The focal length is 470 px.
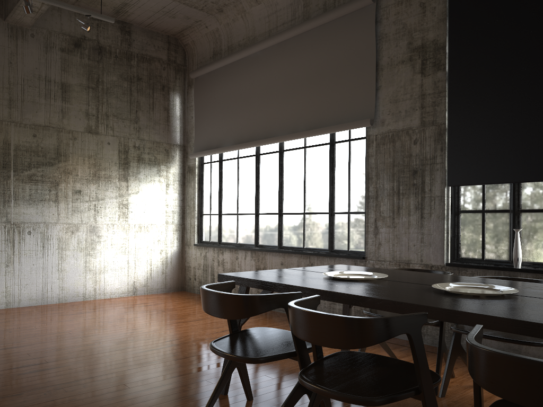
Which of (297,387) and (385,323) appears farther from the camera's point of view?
(297,387)

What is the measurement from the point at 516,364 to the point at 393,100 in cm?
491

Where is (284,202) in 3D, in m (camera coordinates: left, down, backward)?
(-0.21, -0.27, -7.71)

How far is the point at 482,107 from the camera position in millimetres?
5194

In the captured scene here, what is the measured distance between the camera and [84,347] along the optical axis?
5347mm

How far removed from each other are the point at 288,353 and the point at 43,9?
680cm

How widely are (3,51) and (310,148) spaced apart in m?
5.22

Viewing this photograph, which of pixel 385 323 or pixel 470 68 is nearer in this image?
pixel 385 323

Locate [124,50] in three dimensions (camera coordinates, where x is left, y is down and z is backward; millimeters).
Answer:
(2808, -3208, -8968)

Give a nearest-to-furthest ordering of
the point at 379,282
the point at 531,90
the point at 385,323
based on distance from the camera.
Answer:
the point at 385,323
the point at 379,282
the point at 531,90

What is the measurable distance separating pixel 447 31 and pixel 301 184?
2.97m

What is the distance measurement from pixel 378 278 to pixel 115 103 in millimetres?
6861

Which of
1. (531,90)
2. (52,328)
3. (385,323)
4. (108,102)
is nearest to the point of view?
(385,323)

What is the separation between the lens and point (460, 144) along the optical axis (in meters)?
5.37

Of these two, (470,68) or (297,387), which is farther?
(470,68)

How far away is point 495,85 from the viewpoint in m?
5.09

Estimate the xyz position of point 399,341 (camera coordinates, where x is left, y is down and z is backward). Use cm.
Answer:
(-158, 151, -580)

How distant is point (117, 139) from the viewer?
8878 mm

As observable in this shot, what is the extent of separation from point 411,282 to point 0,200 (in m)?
6.81

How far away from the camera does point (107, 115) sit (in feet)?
28.7

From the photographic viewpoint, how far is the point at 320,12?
7.03m

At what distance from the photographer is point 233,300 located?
2964mm

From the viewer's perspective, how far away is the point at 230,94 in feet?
28.3
